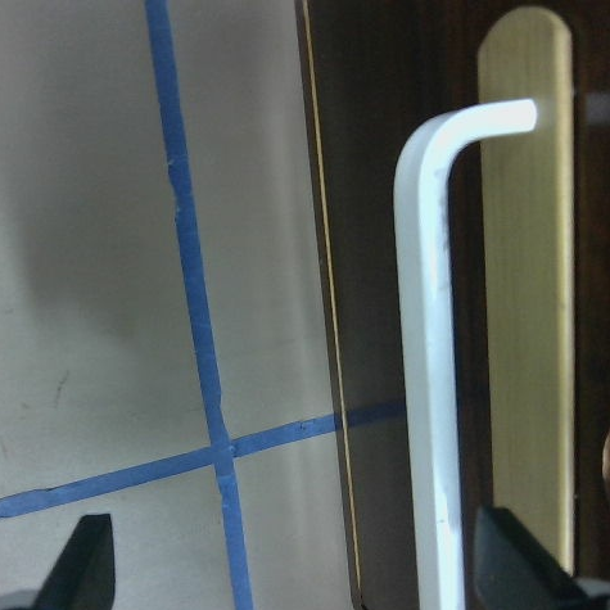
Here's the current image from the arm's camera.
1. Vertically, in the tool's frame, how far is it from the tool tip's line to the pale wood strip at (524, 256)? Measure in millimeters. A rough figure will do. Leave out the unit. Use signs: + is down.
-72
2. image from the wrist: is it up or down to get on the white bent bar at (423, 384)
up
3. Left or right: which way must the jaws travel to line up with the white bent bar at (423, 384)?
right
4. How far do I shift left or right to line up with the pale wood strip at (524, 256)? Measure in millimeters. A rough figure will do. Leave out the unit. Positive means right.
+59
